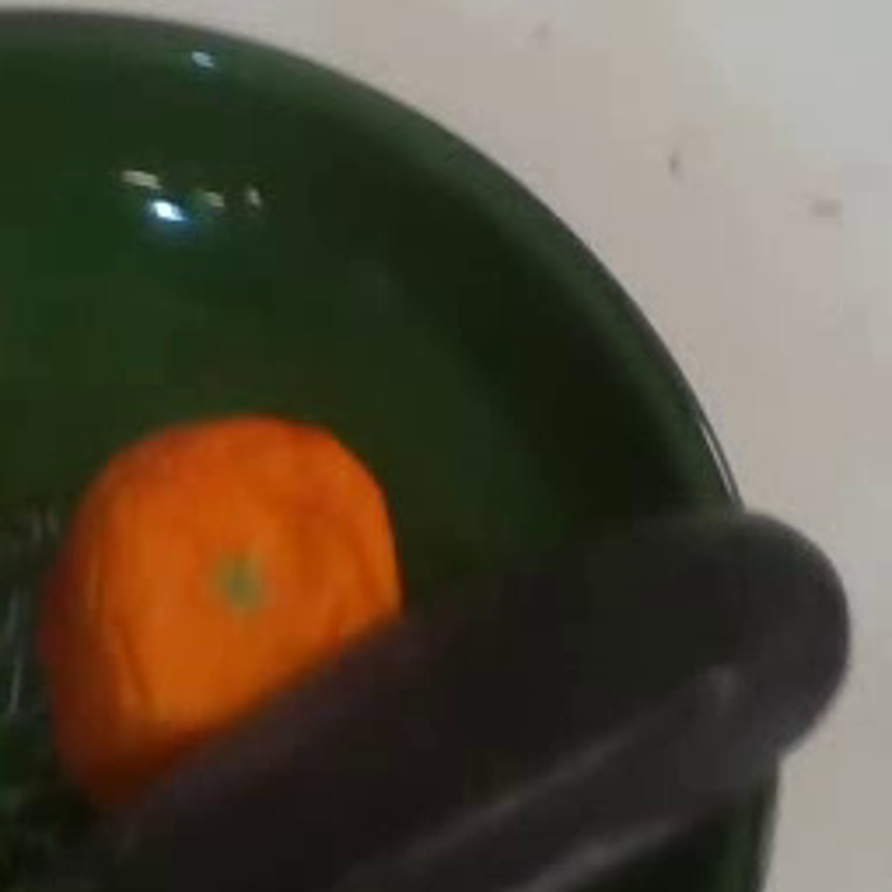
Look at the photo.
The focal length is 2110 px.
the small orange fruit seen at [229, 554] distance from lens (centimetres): 30.8
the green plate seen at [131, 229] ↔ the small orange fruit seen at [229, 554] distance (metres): 0.089
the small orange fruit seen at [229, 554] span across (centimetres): 5.7
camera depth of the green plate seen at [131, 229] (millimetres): 375
